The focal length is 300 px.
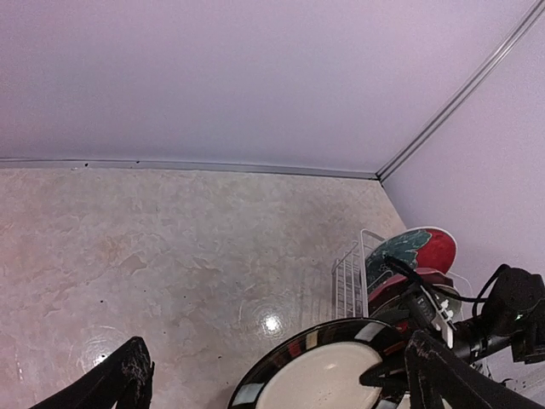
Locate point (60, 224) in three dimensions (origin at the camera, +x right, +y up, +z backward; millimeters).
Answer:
(-330, -30, -387)

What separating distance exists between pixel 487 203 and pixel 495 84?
1.155 ft

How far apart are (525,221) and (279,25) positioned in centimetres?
77.5

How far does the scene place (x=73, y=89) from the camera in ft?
1.224

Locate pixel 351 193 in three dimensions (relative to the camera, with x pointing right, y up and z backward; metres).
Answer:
(0.219, 0.032, -0.826)

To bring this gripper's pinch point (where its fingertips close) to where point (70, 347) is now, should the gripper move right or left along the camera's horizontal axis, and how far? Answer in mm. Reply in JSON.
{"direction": "left", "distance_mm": 266}

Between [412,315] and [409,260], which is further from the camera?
[409,260]

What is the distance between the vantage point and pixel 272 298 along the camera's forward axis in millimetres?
503

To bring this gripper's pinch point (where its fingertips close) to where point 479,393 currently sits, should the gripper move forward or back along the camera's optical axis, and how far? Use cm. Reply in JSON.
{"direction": "back", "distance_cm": 4.3}

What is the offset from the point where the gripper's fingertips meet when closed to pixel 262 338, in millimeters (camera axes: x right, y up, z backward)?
(-18, -162, -354)

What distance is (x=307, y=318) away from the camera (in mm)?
513

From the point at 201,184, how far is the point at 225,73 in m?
0.219

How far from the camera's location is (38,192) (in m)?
0.392

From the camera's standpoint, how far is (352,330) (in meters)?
0.269

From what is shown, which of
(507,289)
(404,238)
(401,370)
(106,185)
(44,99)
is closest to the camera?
(507,289)

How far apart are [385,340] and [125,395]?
0.279 metres

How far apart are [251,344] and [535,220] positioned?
0.772m

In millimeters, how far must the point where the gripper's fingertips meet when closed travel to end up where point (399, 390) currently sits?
302

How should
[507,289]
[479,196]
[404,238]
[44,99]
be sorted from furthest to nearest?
1. [479,196]
2. [404,238]
3. [44,99]
4. [507,289]

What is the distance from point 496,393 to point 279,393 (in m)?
0.262

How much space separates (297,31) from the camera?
1.464 feet

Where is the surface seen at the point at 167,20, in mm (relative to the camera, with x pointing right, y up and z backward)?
(-150, 261, -352)

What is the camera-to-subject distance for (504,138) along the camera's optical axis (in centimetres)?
66.0

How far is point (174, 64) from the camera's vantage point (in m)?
0.419

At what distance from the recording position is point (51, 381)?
0.259 meters

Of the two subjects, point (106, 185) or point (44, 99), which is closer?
point (44, 99)

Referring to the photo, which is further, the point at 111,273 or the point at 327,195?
the point at 327,195
